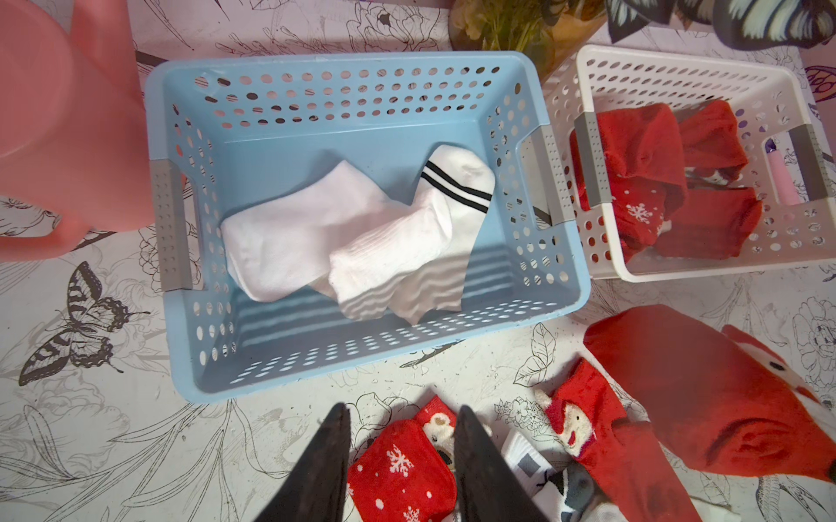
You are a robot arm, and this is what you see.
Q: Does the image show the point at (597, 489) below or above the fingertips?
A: In the image, the point at (597, 489) is below the fingertips.
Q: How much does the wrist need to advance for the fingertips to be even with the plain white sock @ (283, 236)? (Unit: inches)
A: Still 6.9 in.
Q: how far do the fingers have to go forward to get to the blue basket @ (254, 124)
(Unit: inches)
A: Estimated 8.7 in.
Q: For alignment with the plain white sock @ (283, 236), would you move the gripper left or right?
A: That's left.
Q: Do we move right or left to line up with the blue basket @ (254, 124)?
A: Left, judging by the image.
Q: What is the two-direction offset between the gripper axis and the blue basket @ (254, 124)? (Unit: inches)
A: Go 5.2 in left and 2.7 in up.
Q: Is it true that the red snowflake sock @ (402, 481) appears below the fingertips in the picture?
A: Yes.
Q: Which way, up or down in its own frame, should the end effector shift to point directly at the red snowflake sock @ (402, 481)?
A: Shift down.
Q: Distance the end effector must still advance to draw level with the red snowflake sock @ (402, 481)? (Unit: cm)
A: About 7.3 cm.
